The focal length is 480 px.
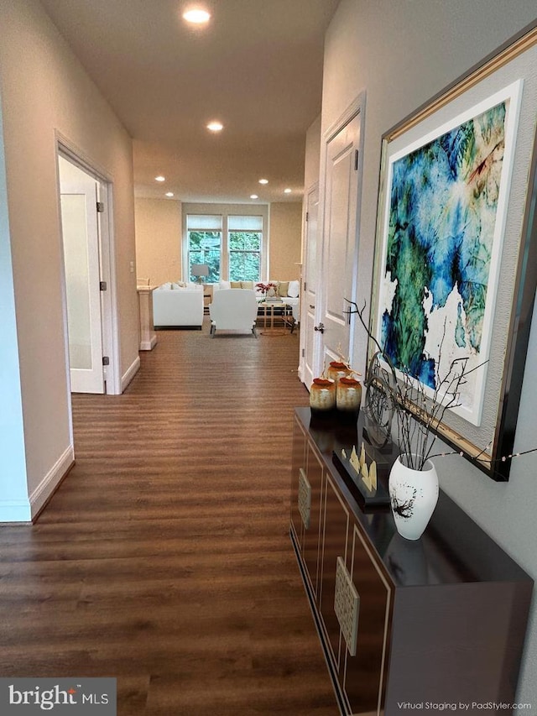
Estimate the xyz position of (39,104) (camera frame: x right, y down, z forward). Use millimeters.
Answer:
(-1285, -1424, 2674)

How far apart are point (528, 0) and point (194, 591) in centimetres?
221

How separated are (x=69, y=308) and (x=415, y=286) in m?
3.97

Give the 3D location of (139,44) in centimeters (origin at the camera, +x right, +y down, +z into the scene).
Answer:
(-88, -214, 324)

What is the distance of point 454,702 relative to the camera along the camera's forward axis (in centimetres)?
108

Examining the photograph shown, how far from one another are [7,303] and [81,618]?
4.81ft

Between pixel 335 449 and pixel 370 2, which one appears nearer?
pixel 335 449

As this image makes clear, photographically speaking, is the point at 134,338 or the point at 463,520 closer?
the point at 463,520

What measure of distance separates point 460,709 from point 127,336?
4941 millimetres

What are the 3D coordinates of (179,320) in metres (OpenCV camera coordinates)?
(-1.78, -0.75, 9.49)

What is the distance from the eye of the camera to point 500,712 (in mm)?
1093

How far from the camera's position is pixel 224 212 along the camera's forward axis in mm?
12273

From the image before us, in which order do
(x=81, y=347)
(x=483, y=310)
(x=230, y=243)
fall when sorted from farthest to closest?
1. (x=230, y=243)
2. (x=81, y=347)
3. (x=483, y=310)

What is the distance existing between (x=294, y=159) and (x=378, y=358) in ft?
18.0

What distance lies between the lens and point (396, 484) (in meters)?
1.17

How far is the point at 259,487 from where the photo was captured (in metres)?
2.93

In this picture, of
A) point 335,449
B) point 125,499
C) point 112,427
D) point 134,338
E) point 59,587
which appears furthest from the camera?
point 134,338

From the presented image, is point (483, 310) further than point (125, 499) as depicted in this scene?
No

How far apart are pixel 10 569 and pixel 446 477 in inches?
75.5

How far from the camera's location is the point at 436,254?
1.45m

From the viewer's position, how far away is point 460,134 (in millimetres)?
1326

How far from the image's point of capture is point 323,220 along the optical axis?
3289 mm

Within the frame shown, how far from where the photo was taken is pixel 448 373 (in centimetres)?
138
